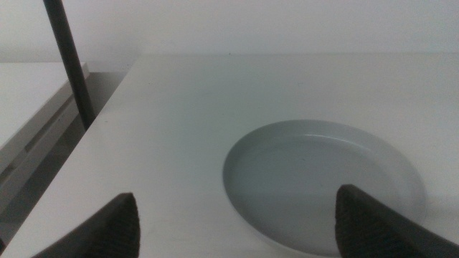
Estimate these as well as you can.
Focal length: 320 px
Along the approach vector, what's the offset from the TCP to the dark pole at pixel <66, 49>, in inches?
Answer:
Roughly 12.0 in.
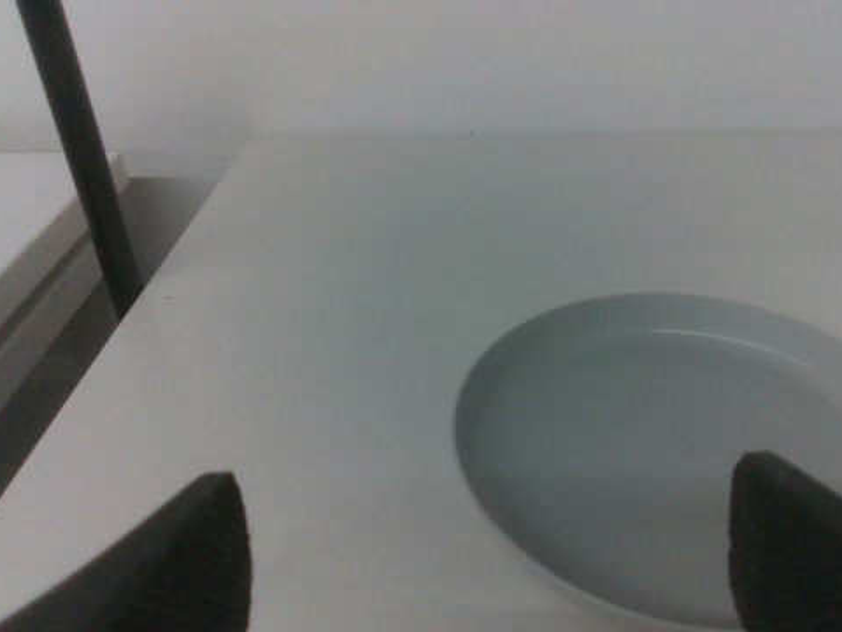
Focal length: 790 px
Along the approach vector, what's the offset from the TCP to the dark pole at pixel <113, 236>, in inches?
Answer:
Roughly 12.7 in.
